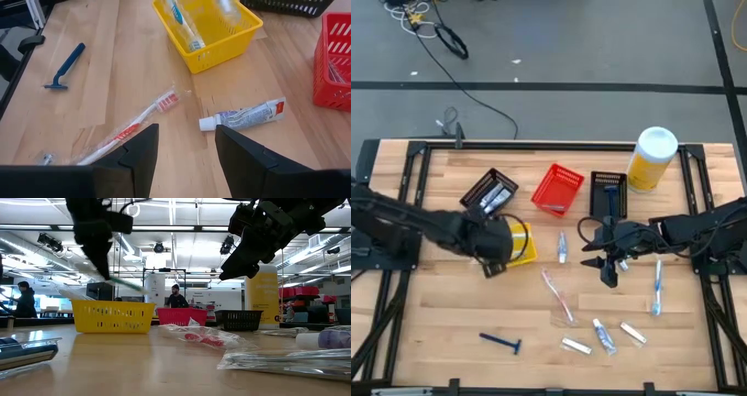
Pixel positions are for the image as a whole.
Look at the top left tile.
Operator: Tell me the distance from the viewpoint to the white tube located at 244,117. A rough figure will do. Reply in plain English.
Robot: 21cm.
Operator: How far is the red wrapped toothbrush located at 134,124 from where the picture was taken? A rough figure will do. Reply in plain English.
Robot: Approximately 25cm.
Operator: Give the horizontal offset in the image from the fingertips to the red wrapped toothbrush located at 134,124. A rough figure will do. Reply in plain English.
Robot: Close to 7cm to the left.
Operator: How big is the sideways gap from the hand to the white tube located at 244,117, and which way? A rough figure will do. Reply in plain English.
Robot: 7cm to the right, approximately.
